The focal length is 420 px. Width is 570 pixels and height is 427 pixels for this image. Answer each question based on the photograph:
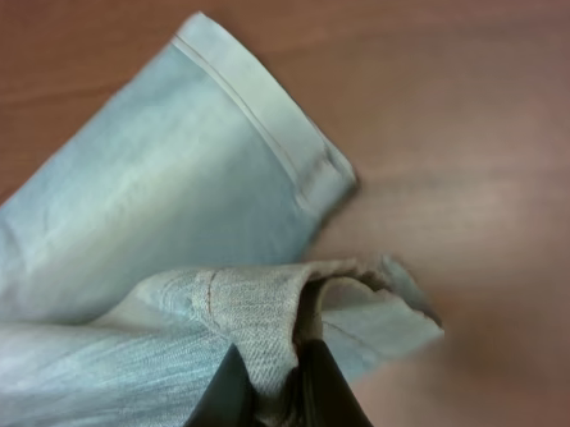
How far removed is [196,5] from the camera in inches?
13.59

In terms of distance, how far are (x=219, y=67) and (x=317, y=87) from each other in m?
0.075

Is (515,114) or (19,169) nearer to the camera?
(515,114)

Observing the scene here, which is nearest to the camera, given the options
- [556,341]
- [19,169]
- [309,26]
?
[556,341]

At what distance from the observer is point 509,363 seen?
23.0 cm

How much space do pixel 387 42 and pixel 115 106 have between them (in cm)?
21.6

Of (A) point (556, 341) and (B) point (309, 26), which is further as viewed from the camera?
(B) point (309, 26)

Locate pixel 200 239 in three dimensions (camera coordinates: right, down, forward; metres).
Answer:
(-0.062, 0.019, 0.302)

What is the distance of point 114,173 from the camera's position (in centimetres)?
32.2

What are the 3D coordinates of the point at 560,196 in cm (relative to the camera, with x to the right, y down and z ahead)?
(15.3, -1.0, 23.1)

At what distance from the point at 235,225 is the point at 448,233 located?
0.141 meters

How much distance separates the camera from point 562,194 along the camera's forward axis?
0.231 m

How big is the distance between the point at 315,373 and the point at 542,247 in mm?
209

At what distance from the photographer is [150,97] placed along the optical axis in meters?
0.322

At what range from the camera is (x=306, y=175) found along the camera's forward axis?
11.07 inches

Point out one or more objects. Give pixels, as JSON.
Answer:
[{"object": "folded hem", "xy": [269, 322]}]

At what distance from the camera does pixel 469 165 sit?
0.823 ft

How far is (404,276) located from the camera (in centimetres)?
25.6
